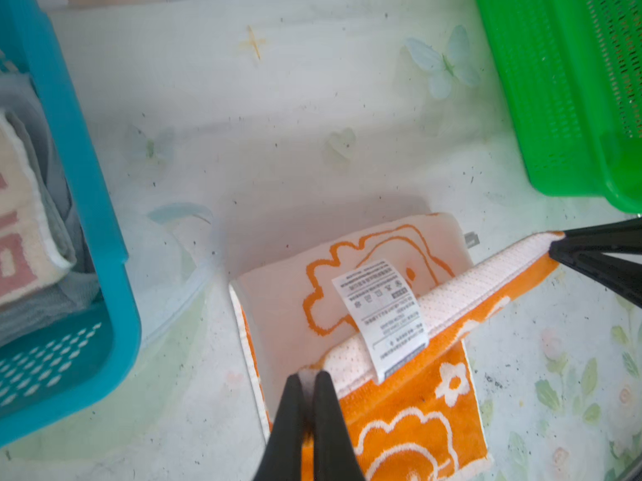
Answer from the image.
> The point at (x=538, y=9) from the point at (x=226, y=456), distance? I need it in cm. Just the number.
54
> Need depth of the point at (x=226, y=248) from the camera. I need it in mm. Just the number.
270
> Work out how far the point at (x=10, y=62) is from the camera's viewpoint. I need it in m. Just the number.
0.20
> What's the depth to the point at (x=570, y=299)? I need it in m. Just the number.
0.42
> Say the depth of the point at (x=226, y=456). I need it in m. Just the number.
0.26
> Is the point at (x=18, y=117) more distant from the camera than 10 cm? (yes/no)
Yes
